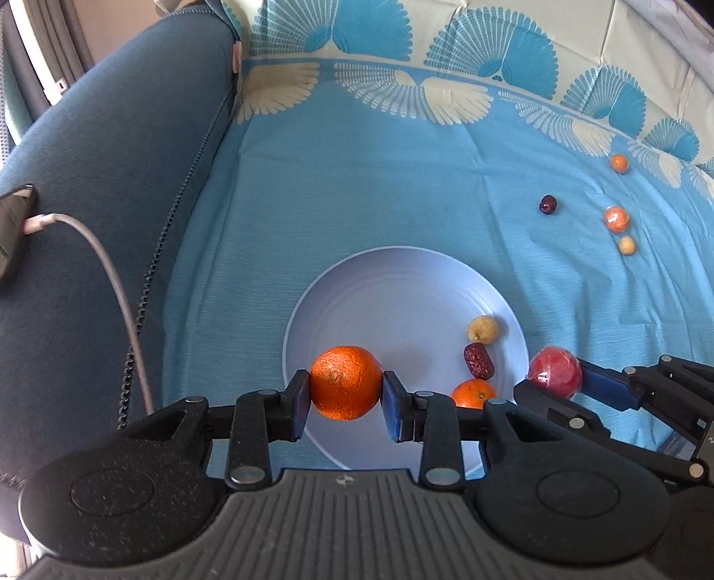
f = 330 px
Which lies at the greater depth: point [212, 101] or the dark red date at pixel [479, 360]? Point [212, 101].
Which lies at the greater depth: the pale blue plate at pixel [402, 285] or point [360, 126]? Point [360, 126].
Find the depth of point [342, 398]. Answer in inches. 5.3 inches.
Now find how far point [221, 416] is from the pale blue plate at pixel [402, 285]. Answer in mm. 220 millimetres.
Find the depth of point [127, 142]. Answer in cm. 21.6 centimetres.
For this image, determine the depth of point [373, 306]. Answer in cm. 27.9 centimetres.
